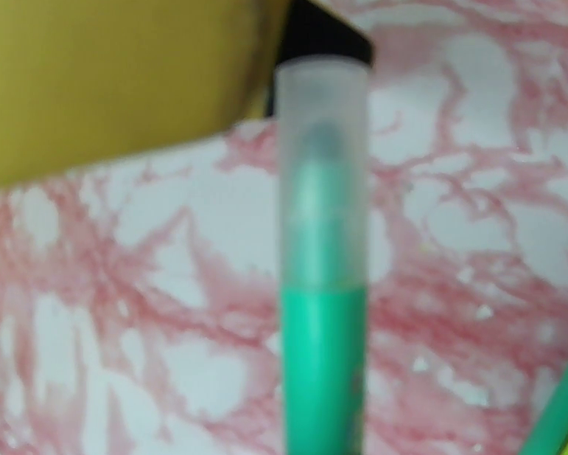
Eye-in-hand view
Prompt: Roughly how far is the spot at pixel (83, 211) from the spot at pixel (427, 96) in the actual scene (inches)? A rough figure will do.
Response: 10 inches

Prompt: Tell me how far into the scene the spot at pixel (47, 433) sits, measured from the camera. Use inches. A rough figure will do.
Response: 12 inches

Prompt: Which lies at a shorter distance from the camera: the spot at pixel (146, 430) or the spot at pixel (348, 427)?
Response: The spot at pixel (348, 427)

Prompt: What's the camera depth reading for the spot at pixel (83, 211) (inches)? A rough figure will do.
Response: 14 inches

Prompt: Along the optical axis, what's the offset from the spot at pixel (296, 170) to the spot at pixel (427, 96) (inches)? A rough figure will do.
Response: 7 inches

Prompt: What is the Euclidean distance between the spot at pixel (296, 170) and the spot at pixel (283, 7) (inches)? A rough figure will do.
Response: 2 inches

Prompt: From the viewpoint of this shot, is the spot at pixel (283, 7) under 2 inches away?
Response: No

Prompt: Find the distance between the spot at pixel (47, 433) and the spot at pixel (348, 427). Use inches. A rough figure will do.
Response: 12 inches

